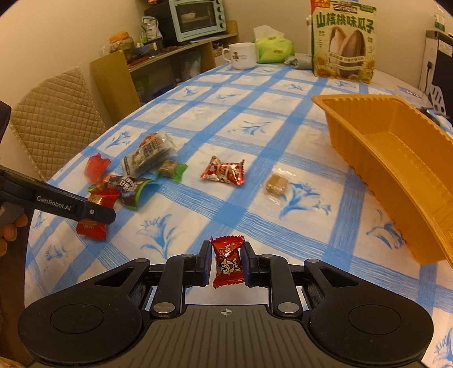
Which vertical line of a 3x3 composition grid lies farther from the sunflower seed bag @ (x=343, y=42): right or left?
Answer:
Left.
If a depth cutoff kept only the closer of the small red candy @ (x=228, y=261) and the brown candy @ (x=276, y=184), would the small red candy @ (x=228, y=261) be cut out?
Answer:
No.
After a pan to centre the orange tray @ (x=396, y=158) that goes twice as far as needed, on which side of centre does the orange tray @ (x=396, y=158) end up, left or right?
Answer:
Left.
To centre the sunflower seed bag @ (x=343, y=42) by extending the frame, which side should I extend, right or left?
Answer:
Right.
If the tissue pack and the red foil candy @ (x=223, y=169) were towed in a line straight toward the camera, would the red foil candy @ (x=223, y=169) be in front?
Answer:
Yes.
